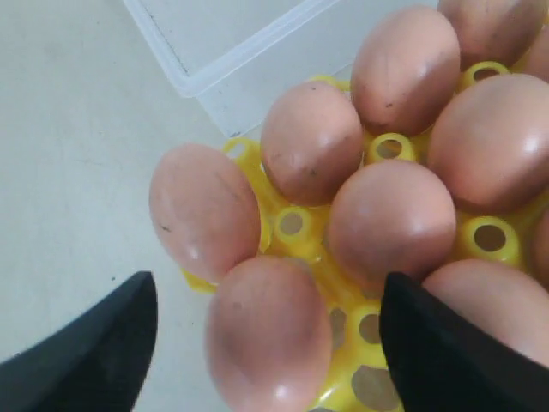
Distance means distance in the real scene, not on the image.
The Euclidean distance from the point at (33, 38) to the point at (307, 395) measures 0.381 m.
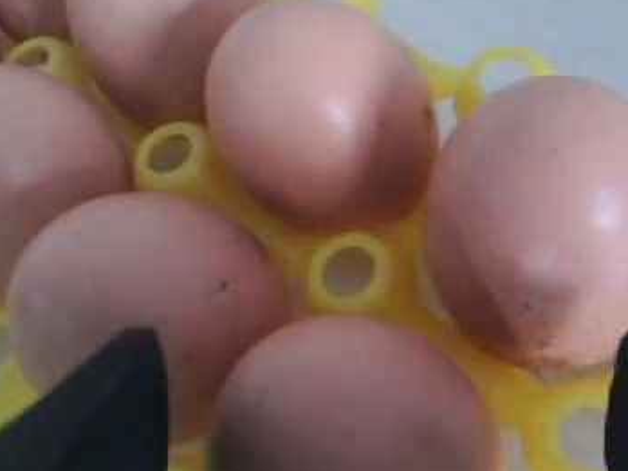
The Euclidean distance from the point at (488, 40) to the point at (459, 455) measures 0.139 m.
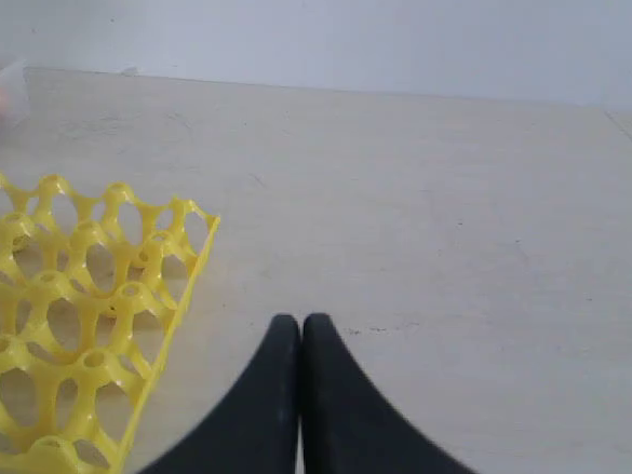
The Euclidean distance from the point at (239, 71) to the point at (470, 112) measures 0.284 m.
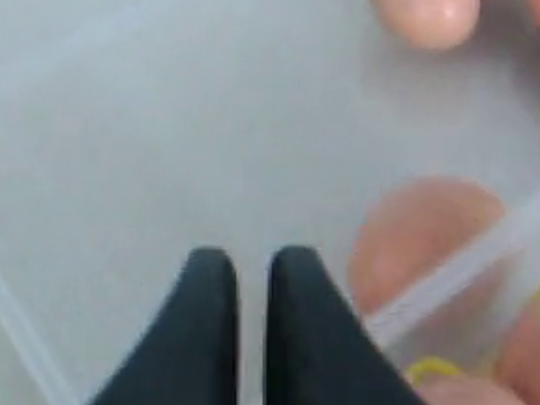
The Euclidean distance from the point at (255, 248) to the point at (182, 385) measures 0.260 m.
